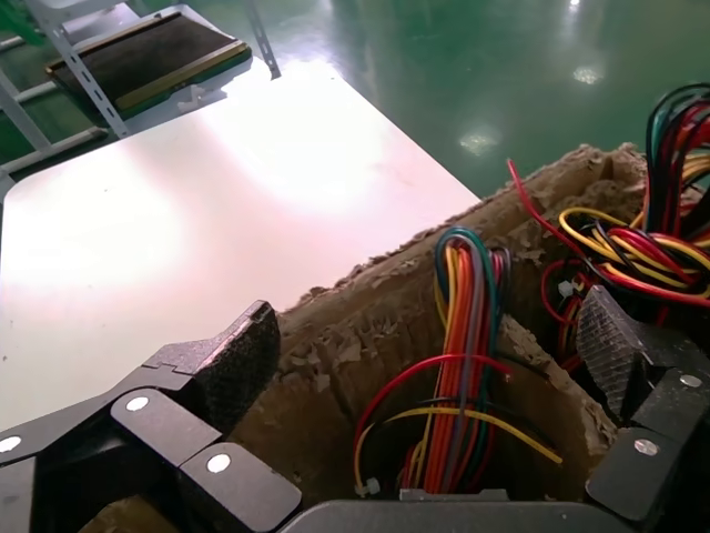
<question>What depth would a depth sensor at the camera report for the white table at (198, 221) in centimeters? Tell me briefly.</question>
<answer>Somewhere near 68.3 centimeters.</answer>
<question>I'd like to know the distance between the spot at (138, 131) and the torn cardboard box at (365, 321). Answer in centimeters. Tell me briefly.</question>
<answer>~149.0 centimeters</answer>
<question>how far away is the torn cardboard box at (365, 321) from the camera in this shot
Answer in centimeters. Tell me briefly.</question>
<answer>Close to 17.8 centimeters.</answer>
